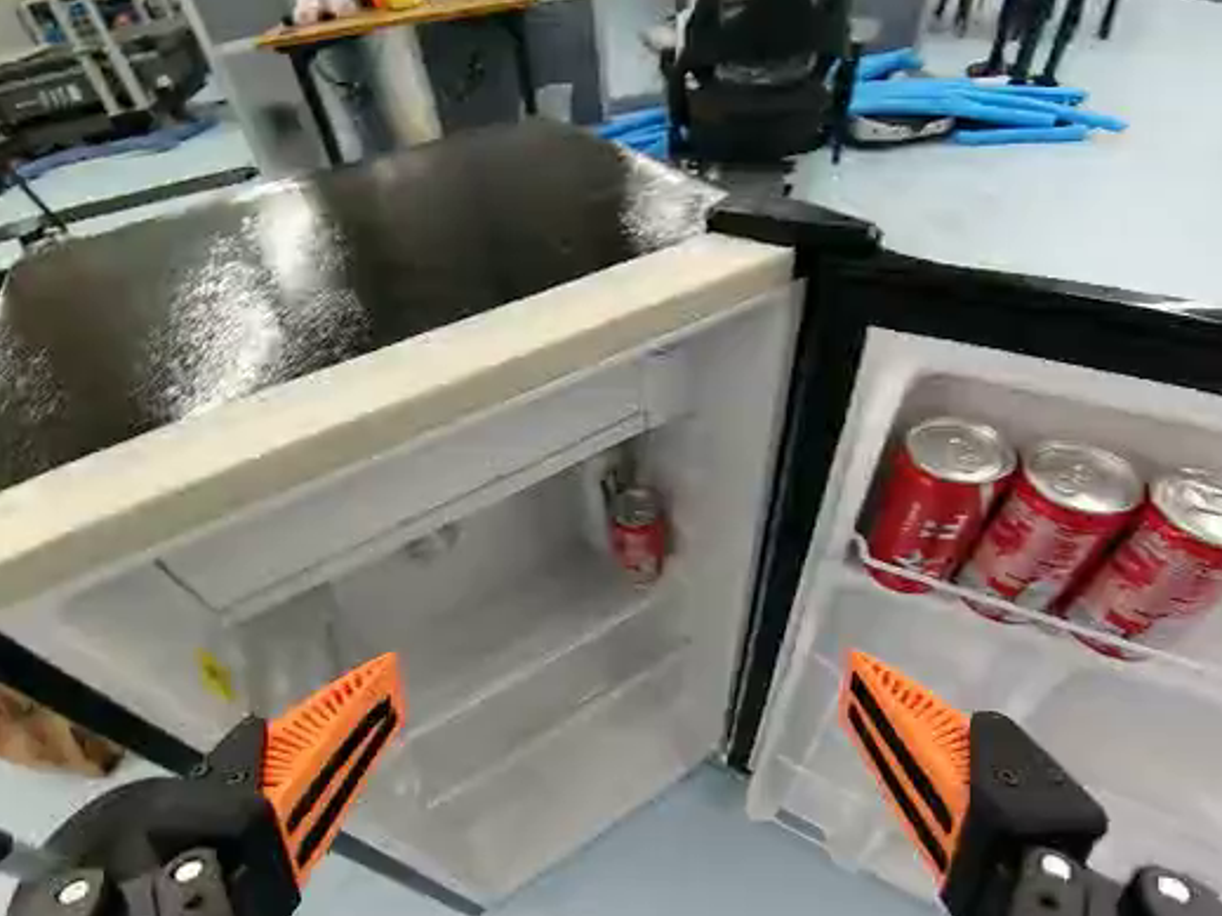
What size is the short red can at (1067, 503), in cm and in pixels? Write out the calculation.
Actual size: about 9.4 cm
Endpoints: (1013, 605), (1098, 447)
Apparent size = sqrt((1098 - 1013)^2 + (605 - 447)^2) = 179 px
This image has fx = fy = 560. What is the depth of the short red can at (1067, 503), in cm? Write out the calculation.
Depth = focal length * actual size / apparent size = 560 * 9.4 / 179 = 29.4 cm
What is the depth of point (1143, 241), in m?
1.919
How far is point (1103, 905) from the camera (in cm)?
10.2
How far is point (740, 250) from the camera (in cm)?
31.3
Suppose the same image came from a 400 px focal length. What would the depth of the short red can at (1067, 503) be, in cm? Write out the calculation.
Depth = focal length * actual size / apparent size = 400 * 9.4 / 179 = 21.0 cm
